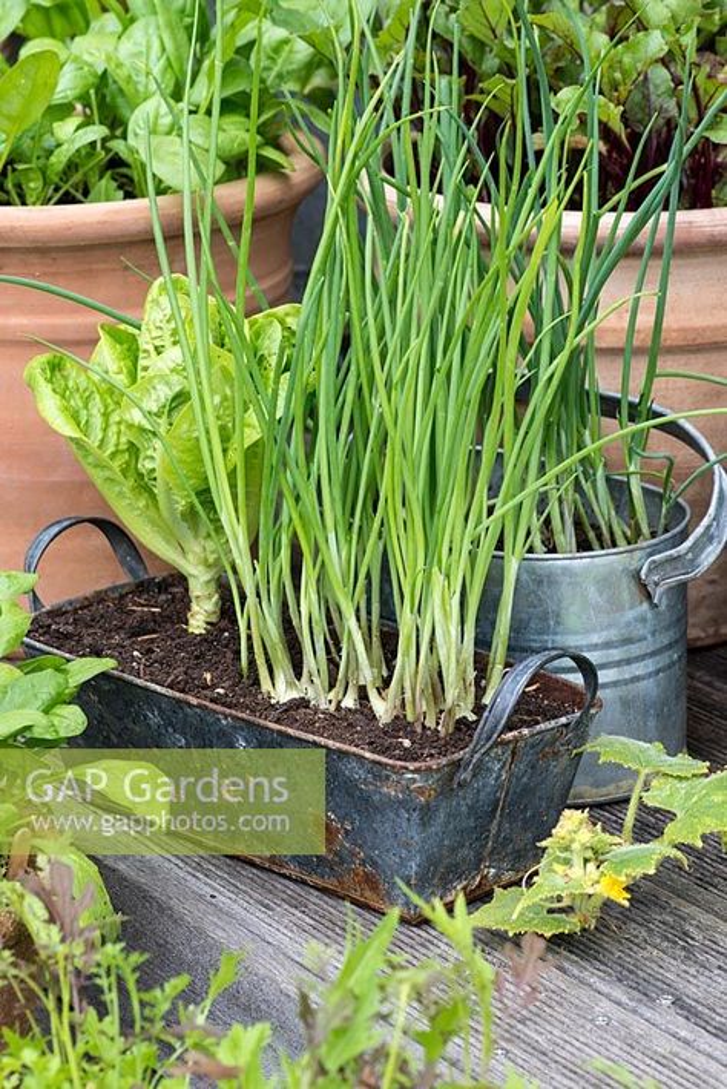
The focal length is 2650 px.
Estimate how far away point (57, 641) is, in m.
1.488
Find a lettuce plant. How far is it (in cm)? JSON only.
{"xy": [164, 430], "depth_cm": 146.4}
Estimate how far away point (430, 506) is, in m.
1.372
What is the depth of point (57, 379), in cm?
150.5
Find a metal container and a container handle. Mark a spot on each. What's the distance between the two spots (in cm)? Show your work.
Metal container: at (371, 790), depth ≈ 133.9 cm
Container handle: at (511, 700), depth ≈ 131.7 cm
Gap across the image ≈ 8.4 cm
Depth gap = 133.9 - 131.7 = 2.2 cm
Distance = sqrt(gap across the image^2 + depth gap^2) = sqrt(8.4^2 + 2.2^2) = 8.7 cm
